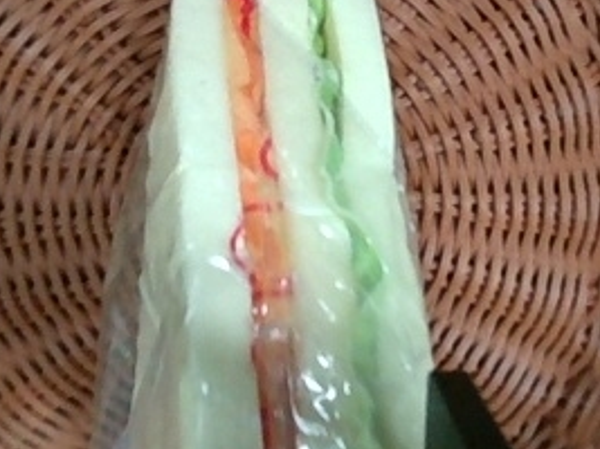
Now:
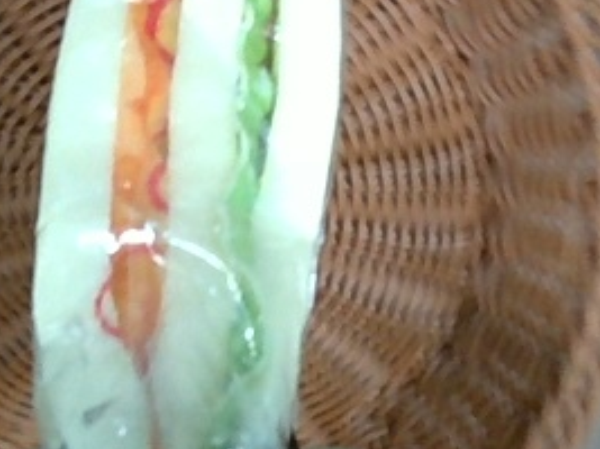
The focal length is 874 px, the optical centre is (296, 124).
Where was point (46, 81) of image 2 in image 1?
[115, 45]
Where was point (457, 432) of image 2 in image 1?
out of view
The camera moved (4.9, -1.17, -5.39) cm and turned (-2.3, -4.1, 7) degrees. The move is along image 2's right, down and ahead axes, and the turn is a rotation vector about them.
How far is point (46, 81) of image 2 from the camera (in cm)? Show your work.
Match in image 1: (115, 45)
Lens distortion: small
With the camera's turn undone = (115, 45) rotated by (2.3, 4.1, -7) degrees = (168, 29)
Parallax in x = 168 − 46 = 122 px
Pixels from centre = 168 − 296 = -128 px
Depth = (focal length × move right − pixels from centre × move ahead) / parallax = (874 × 4.9 − (-128) × (-5.39)) / 122 = (4282.6 − 689.92) / 122 = 3592.68 / 122 = 29.4 cm
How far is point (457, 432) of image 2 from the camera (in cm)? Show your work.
Match in image 1: out of view, so can't triangulate
Depth by eye ≈ 28.7 cm
